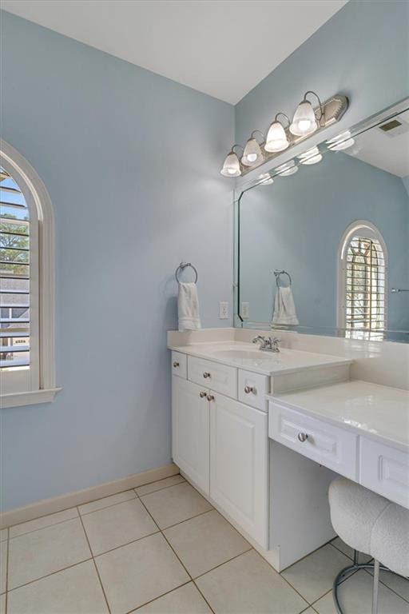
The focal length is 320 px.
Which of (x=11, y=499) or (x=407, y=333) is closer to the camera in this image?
(x=407, y=333)

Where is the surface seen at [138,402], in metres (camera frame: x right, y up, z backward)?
(-0.42, -0.61, -2.01)

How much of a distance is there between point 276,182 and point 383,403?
145 cm

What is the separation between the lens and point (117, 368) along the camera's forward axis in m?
1.93

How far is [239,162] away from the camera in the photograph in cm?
223

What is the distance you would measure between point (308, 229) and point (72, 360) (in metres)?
1.55

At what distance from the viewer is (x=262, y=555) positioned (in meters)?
1.44

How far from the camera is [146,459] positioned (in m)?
2.04

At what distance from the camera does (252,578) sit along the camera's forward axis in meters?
1.33

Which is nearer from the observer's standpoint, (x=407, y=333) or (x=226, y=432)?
(x=407, y=333)

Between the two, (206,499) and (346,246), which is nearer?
(346,246)

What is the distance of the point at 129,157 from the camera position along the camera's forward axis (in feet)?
6.40

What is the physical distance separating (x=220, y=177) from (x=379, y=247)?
1.31m

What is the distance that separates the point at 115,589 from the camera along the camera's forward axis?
1.28 meters

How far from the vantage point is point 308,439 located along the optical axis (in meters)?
1.16

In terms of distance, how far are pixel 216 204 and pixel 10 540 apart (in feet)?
7.48

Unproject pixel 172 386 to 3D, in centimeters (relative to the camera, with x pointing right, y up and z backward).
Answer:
(-21, -53, -209)

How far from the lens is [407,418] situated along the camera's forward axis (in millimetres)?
1041

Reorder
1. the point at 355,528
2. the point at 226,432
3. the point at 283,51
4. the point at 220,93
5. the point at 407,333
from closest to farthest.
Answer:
the point at 355,528
the point at 407,333
the point at 226,432
the point at 283,51
the point at 220,93

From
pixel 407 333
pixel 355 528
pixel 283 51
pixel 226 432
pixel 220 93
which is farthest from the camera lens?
pixel 220 93

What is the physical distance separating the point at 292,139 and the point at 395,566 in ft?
6.58

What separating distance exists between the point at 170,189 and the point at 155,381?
1278 millimetres

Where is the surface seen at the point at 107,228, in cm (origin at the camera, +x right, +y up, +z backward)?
(-58, 47, -188)
